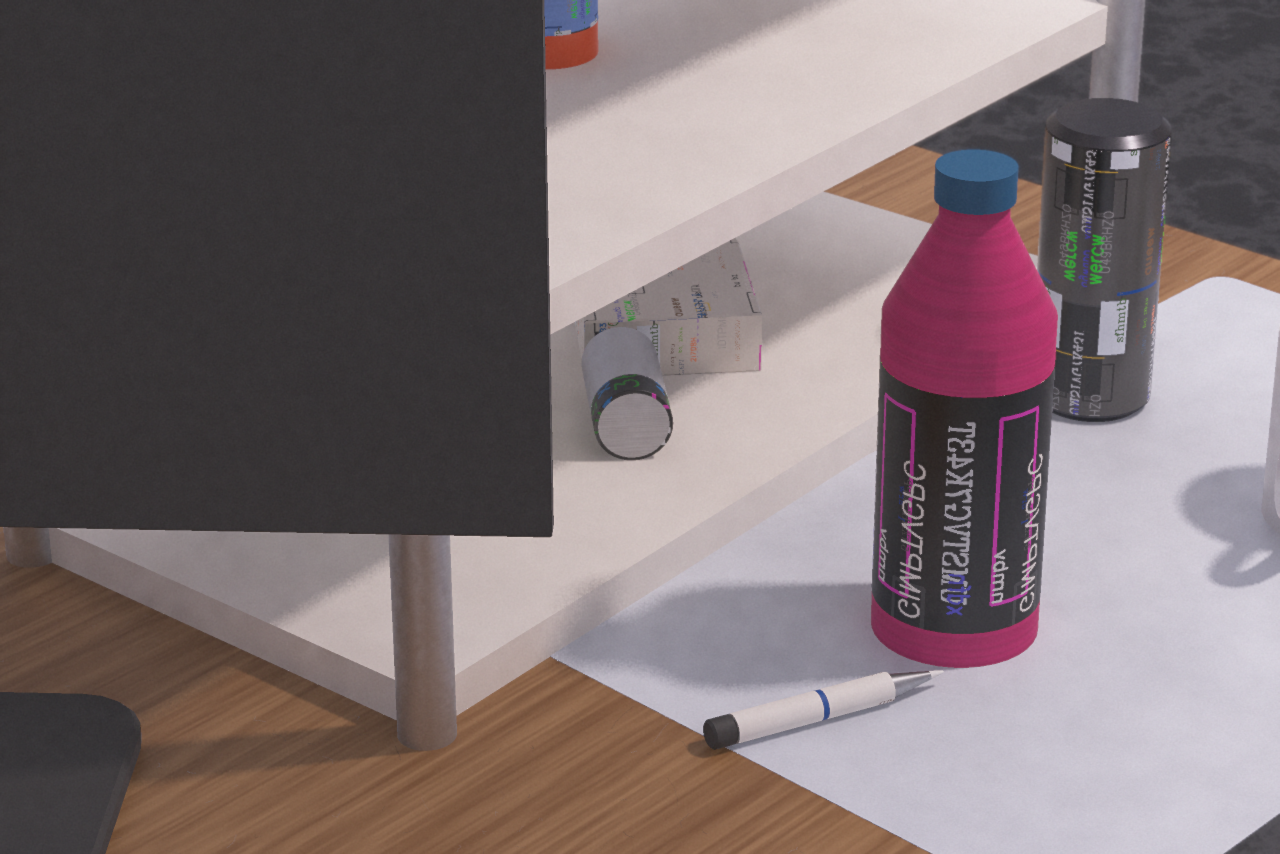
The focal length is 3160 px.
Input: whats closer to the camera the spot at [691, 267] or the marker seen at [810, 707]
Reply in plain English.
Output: Pretty sure it's the marker seen at [810, 707].
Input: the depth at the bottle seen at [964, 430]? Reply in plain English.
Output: The bottle seen at [964, 430] sits about 115.7cm away.
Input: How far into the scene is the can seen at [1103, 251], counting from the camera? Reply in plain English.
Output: It's 134.3cm away.
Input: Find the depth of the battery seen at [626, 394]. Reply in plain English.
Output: 130.2cm from the camera.
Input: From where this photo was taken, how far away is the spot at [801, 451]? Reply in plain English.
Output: Estimated at 132.4cm.
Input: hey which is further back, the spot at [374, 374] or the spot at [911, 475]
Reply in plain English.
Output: Looks like the spot at [911, 475].
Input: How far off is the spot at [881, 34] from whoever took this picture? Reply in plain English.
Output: 138.0cm.
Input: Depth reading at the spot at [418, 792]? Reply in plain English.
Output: I'd estimate 113.0cm.
